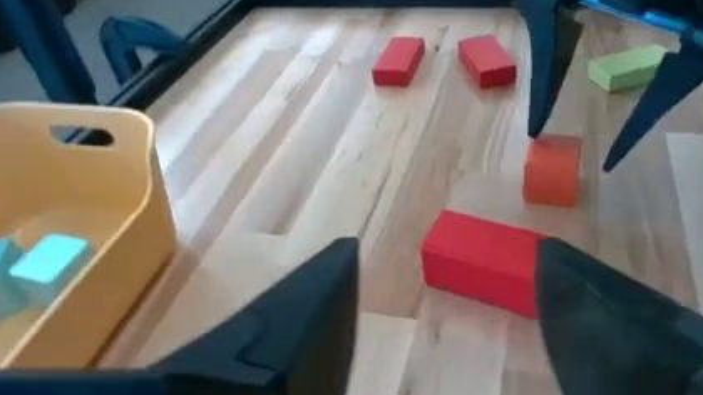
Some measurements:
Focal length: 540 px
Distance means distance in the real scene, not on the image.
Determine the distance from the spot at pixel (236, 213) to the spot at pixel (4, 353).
Best guess: 5.4 inches.

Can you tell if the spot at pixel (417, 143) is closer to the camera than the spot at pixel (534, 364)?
no

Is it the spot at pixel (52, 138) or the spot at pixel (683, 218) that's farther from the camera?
My answer is the spot at pixel (52, 138).

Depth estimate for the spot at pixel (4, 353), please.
Depth: 11.7 inches.

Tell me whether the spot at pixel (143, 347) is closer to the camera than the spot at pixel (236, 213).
yes

